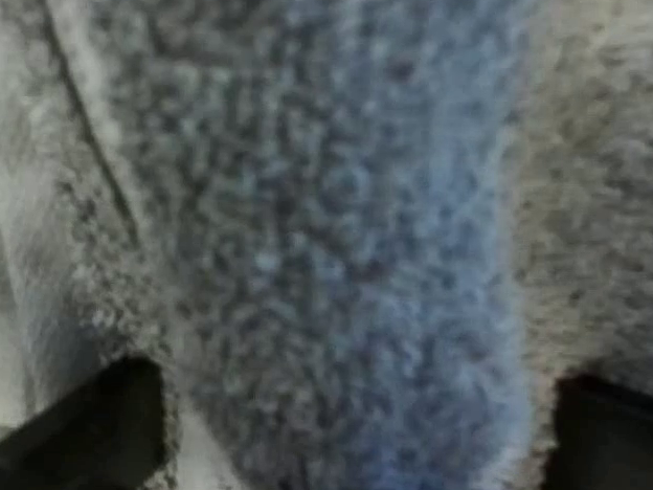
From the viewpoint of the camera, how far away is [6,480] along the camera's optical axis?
0.090 m

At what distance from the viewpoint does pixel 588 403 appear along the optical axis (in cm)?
13.2

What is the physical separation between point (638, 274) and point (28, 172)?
10.0 cm

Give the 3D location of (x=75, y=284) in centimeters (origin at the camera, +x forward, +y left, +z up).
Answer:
(13.1, 4.4, -0.7)

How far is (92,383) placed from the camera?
0.122 metres

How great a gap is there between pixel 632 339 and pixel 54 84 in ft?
0.335

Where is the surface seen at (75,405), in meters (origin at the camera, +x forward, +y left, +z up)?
(0.114, 0.038, -0.025)

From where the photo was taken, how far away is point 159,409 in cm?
13.6

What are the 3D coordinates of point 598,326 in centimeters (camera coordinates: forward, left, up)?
(13.6, -4.4, -1.3)

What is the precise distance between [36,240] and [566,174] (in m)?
0.087

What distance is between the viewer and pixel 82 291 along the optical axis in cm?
13.1

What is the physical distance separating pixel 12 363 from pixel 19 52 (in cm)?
5.7

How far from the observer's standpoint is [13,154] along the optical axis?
12.1 centimetres

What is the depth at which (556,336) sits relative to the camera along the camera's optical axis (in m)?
0.138

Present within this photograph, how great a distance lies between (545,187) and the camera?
0.131 meters

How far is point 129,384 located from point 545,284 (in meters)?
0.072

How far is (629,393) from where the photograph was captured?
0.431ft

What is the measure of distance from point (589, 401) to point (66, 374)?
3.47 inches
